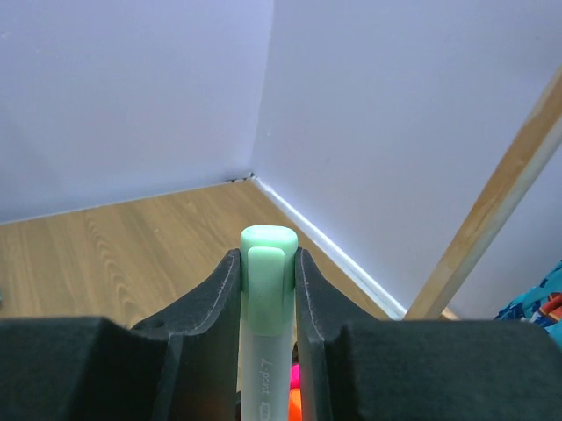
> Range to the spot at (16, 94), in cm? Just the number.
47
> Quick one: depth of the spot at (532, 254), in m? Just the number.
0.37
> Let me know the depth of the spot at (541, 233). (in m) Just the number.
0.36
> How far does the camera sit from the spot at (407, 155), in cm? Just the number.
47
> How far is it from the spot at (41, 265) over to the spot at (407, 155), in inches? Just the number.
20
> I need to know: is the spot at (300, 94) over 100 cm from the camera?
No.
